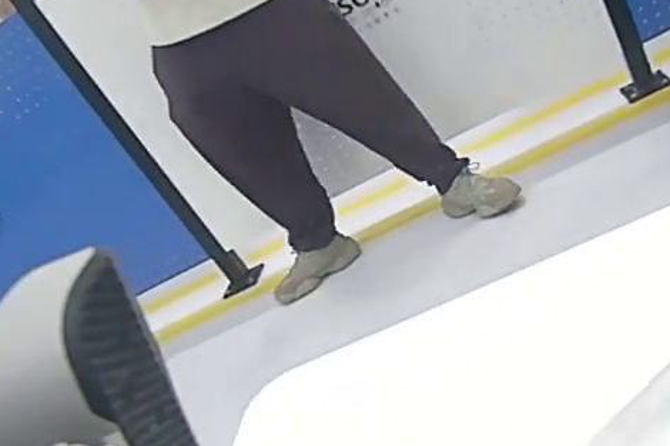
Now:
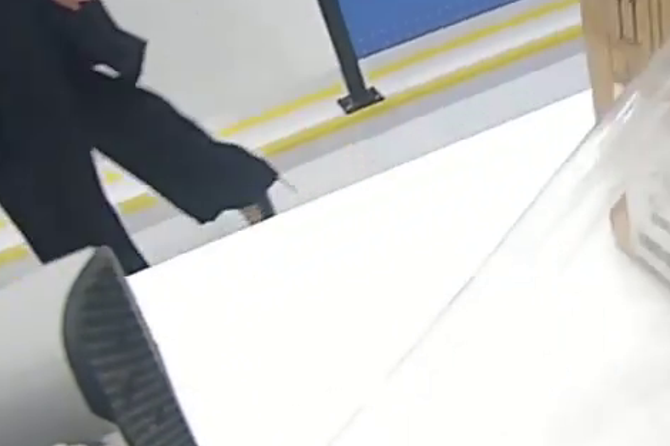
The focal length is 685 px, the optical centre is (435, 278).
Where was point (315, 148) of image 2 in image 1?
[597, 143]
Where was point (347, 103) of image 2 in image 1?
[631, 91]
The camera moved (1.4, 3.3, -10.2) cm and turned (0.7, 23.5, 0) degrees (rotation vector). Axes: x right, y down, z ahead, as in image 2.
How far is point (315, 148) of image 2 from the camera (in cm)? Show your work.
In image 1: (597, 143)
Lens distortion: small
Without the rotation = (597, 143) rotated by (-0.7, -23.5, 0) degrees = (312, 153)
Disparity in y = 153 - 148 = 5 px, too small to triangulate
Depth: about 202.6 cm
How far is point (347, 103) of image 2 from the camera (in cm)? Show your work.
In image 1: (631, 91)
Lens distortion: small
Without the rotation = (631, 91) rotated by (-0.7, -23.5, 0) degrees = (344, 106)
Disparity in x = 344 - 347 = -3 px, too small to triangulate
Depth: about 217.6 cm
